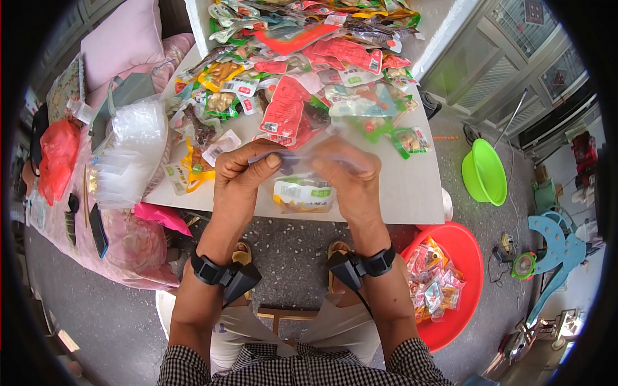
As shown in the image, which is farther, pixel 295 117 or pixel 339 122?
pixel 339 122

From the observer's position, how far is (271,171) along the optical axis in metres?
0.204

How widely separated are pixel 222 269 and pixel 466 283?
1.211 metres

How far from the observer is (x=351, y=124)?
16.66 inches

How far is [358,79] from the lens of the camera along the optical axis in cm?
32.0

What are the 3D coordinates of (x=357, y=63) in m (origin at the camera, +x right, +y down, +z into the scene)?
(0.091, -0.248, 0.309)

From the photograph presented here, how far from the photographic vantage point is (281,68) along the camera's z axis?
0.362 m

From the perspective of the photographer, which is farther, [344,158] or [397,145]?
[397,145]

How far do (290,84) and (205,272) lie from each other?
0.377 meters

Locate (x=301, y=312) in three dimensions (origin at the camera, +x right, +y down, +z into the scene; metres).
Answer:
(-0.037, 0.508, 0.729)

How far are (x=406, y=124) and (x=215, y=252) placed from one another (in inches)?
20.23

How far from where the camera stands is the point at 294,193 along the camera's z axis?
0.251m

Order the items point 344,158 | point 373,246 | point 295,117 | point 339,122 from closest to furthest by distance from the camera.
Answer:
point 344,158 → point 373,246 → point 295,117 → point 339,122

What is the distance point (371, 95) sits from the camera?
0.362 meters

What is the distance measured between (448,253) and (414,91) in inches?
32.08

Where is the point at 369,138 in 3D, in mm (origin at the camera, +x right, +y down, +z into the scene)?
(127, -117, 398)

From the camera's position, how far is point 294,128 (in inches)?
14.46

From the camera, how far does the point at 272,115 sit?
1.201 ft

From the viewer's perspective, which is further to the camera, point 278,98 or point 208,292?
point 278,98

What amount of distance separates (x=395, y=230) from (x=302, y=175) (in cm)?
78.2

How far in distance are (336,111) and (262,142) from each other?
0.203 metres

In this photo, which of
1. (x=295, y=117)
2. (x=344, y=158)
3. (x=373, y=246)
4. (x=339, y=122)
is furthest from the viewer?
(x=339, y=122)

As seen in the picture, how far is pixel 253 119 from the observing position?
391 millimetres
